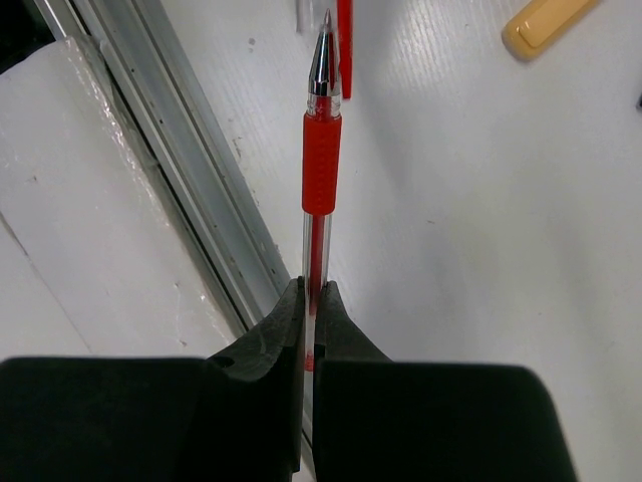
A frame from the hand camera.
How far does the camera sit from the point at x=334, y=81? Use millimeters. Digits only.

97

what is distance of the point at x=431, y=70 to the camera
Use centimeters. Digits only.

23.1

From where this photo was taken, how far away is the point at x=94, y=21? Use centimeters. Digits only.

27.4

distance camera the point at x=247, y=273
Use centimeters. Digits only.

31.7

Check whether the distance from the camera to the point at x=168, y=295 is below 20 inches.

Yes.

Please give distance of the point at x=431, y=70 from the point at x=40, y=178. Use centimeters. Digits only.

29.7

